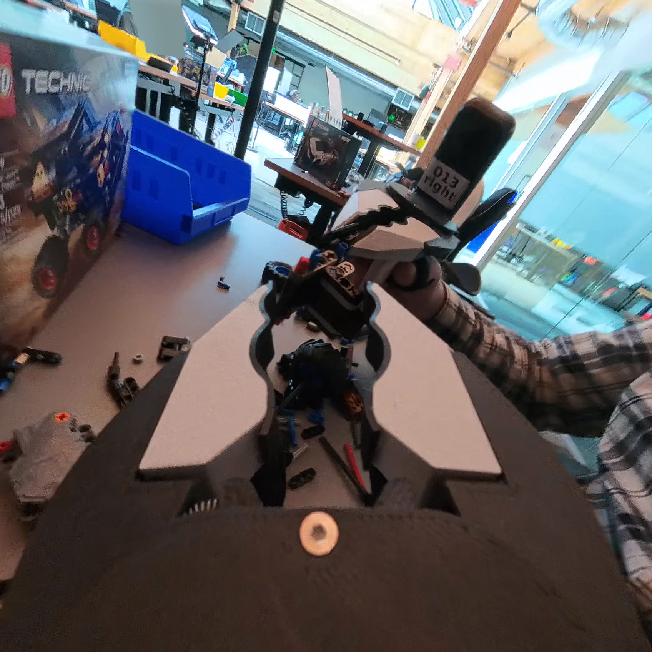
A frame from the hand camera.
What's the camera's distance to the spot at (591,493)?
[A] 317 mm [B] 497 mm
[A] 317 mm
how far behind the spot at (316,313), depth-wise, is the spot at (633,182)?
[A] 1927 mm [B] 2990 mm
[B] 2990 mm
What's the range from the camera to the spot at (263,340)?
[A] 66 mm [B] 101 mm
[B] 101 mm
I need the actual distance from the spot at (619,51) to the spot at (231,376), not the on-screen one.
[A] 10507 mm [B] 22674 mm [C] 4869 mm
[C] 4869 mm
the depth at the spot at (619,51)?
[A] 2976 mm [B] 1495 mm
[A] 2976 mm
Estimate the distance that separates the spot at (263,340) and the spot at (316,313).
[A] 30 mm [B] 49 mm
[B] 49 mm
